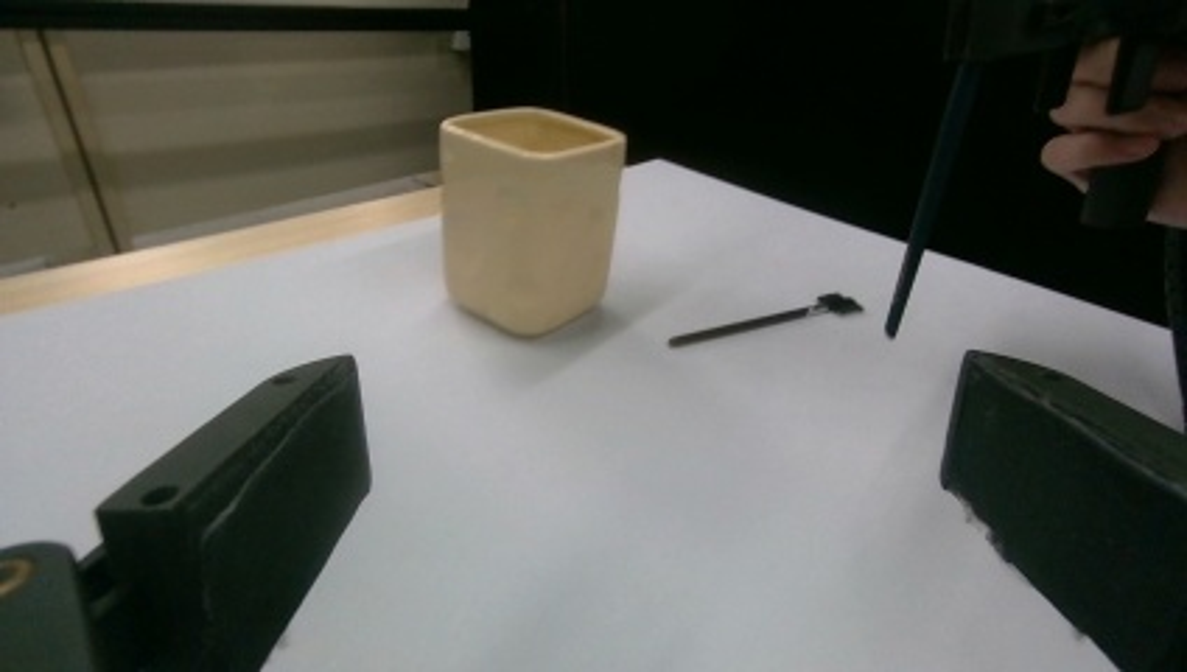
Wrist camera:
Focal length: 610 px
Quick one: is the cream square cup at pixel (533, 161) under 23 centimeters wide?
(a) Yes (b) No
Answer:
a
